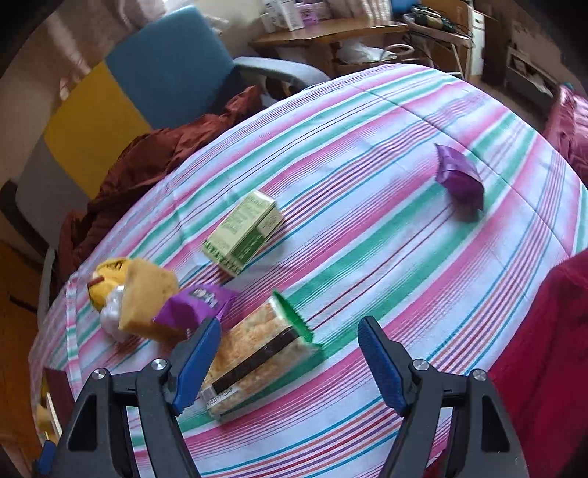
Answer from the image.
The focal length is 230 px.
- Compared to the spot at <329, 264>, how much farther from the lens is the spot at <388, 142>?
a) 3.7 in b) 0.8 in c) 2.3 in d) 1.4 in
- d
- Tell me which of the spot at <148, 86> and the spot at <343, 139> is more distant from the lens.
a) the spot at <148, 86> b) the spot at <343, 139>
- a
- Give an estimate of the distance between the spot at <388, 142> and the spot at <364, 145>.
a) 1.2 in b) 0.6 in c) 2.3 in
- a
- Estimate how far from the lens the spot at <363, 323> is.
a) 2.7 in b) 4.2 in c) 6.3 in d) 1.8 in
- b
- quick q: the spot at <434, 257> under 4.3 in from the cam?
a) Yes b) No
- b
